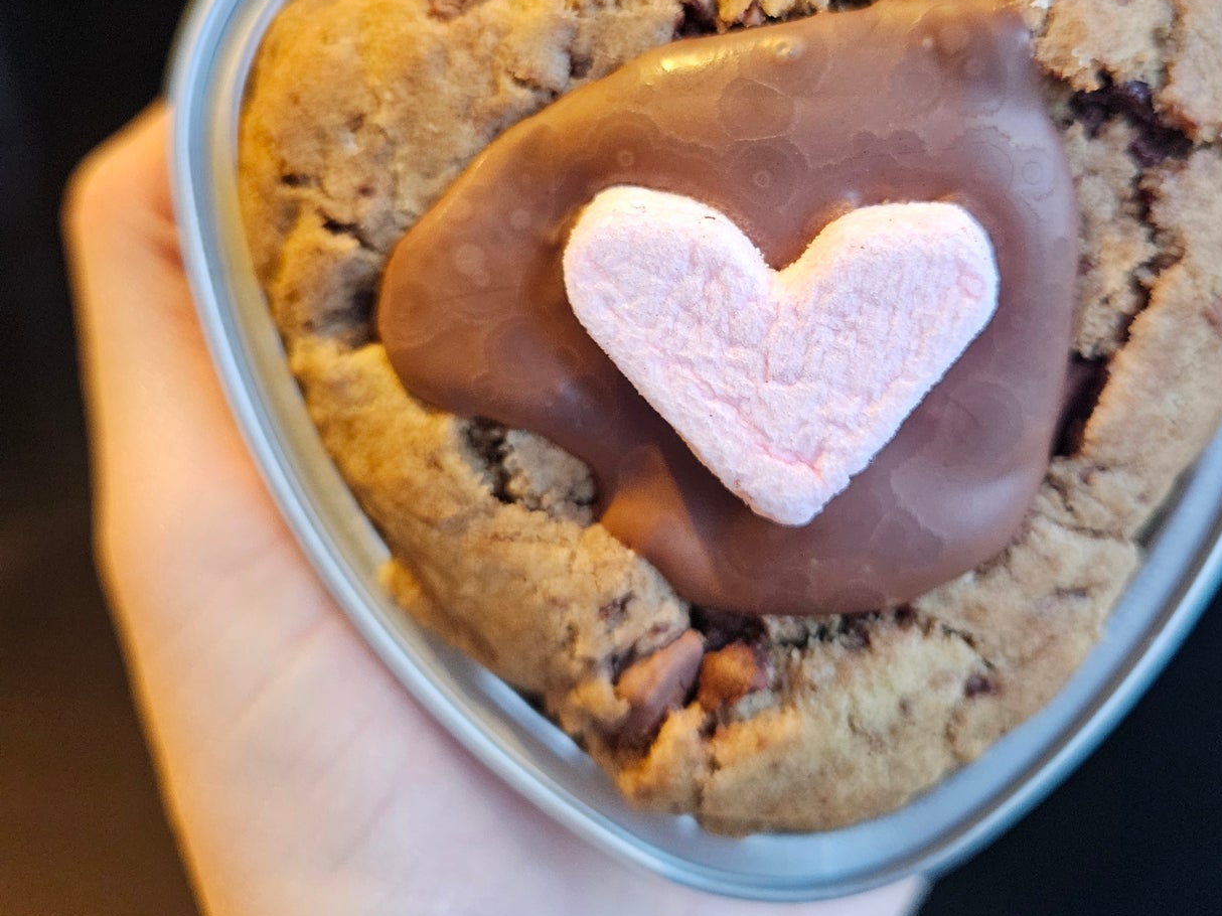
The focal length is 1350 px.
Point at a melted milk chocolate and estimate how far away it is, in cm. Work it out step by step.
Location: (780, 193)
Endpoints: (385, 333), (1071, 246)
Span in pixels = sqrt((1071 - 385)^2 + (333 - 246)^2) = 691 px
Actual span ≈ 6.0 cm
Depth = focal length * actual span / span in pixels = 1350 * 6.0 / 691 = 11.7 cm
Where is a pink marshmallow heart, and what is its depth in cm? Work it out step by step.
Location: (780, 330)
Endpoints: (576, 313), (963, 347)
Span in pixels = sqrt((963 - 576)^2 + (347 - 313)^2) = 388 px
Actual span ≈ 3.2 cm
Depth = focal length * actual span / span in pixels = 1350 * 3.2 / 388 = 11.1 cm
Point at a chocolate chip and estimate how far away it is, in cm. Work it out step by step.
Location: (657, 688)
Endpoints: (620, 743), (696, 631)
Span in pixels = sqrt((696 - 620)^2 + (743 - 631)^2) = 135 px
Actual span ≈ 1.2 cm
Depth = focal length * actual span / span in pixels = 1350 * 1.2 / 135 = 12.0 cm
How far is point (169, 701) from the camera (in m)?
0.147
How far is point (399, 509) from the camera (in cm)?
12.3
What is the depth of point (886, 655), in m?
0.124
